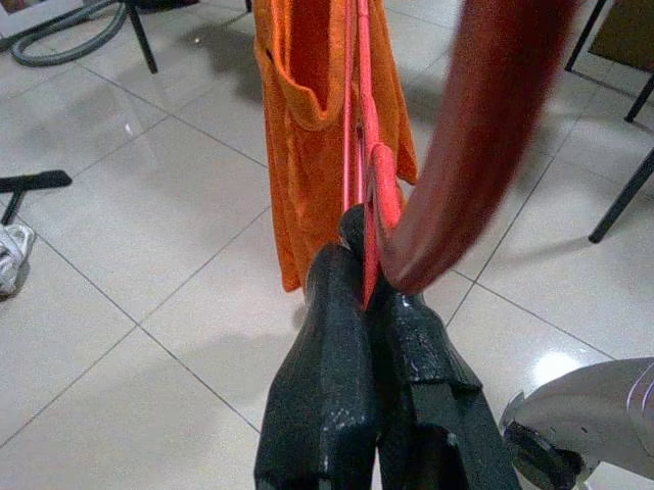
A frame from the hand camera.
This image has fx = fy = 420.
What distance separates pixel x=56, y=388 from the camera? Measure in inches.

roughly 32.7 inches

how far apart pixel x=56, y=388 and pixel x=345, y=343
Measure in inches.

roughly 38.6 inches

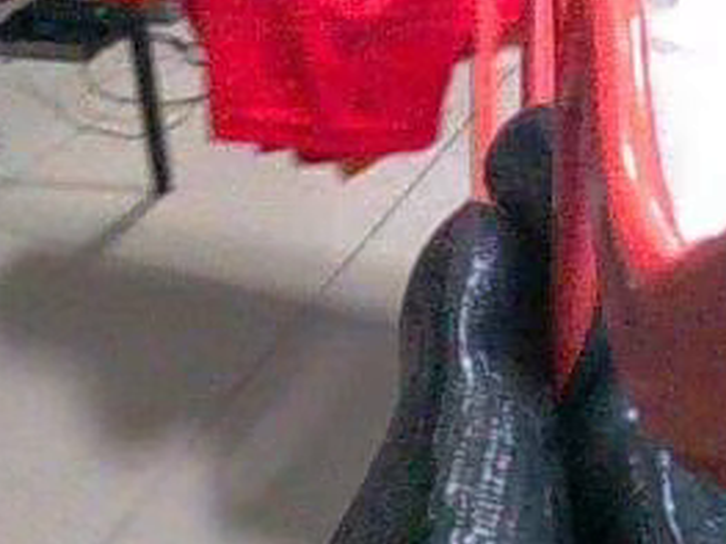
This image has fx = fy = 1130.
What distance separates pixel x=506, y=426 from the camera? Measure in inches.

roughly 2.8 inches

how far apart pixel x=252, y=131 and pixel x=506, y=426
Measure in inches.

roughly 20.1 inches

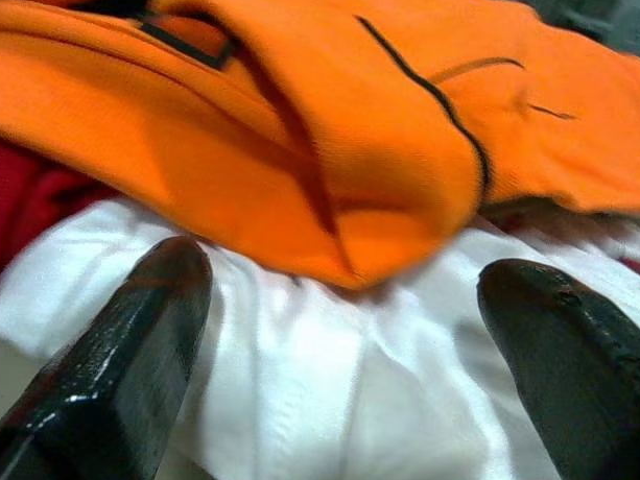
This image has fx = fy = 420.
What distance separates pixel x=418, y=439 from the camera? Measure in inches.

roughly 3.5 inches

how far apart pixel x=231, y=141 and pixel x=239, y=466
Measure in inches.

roughly 3.3 inches

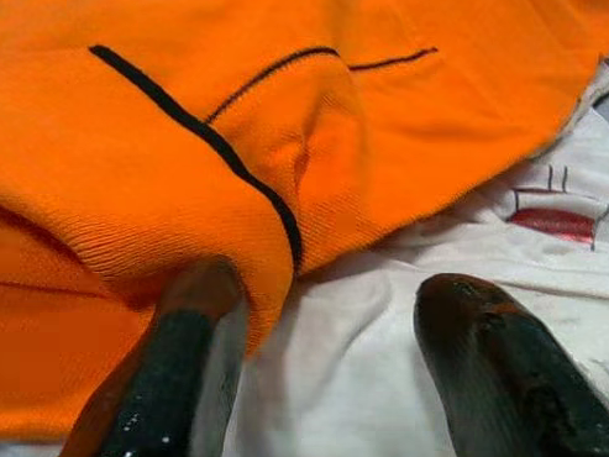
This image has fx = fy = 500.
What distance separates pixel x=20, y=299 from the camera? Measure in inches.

roughly 4.4 inches

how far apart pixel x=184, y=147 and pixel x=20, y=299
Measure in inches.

roughly 2.0 inches

